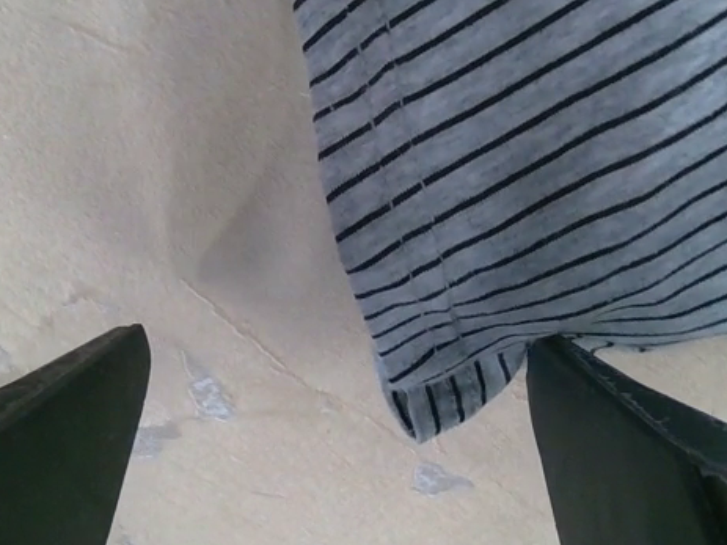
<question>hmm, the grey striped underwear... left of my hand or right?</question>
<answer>Right, no doubt.</answer>
